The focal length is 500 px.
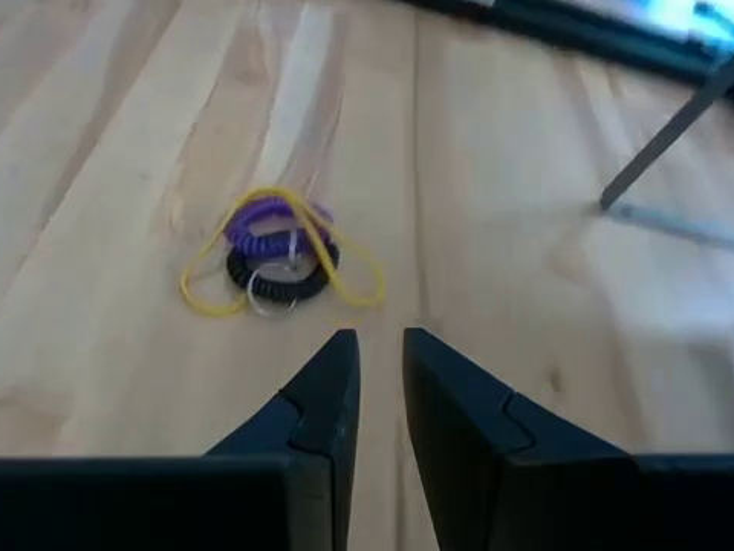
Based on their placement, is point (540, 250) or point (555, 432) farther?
point (540, 250)

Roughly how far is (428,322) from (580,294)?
0.341ft

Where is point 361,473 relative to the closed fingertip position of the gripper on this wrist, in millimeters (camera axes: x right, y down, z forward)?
(-8, 62, 93)

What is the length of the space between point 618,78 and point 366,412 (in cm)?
44.0

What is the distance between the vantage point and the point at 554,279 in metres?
0.301

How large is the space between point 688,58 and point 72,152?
1.866 feet

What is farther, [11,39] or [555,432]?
[11,39]

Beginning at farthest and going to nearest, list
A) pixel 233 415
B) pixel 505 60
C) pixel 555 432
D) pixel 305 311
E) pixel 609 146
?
pixel 505 60, pixel 609 146, pixel 305 311, pixel 233 415, pixel 555 432

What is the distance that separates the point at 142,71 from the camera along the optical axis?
310 millimetres

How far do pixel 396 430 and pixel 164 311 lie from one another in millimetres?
116

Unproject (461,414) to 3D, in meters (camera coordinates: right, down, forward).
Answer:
(0.014, 0.020, 0.073)

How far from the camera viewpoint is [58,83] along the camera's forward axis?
283 mm

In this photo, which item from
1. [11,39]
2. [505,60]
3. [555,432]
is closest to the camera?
[555,432]

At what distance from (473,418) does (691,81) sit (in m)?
0.584

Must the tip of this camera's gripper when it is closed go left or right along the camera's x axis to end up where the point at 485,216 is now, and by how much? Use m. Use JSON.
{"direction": "right", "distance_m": 0.069}

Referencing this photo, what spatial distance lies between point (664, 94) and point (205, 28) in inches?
16.85

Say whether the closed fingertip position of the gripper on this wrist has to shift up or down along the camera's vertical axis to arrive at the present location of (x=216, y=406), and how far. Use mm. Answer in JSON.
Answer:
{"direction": "down", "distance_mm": 35}

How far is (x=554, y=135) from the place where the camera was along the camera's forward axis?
39.7 centimetres

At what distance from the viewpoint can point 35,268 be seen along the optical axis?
213 mm

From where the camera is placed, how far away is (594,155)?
394mm

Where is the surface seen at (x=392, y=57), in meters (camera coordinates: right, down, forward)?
(0.020, -0.175, 0.401)

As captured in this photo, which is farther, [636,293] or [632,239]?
[632,239]

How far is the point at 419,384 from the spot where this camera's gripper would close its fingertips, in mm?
17

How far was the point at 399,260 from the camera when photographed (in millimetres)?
276

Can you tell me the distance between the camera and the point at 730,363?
0.982 feet

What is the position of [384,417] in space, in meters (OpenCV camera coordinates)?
(0.007, 0.062, 0.220)

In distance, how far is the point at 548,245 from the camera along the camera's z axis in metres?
0.317
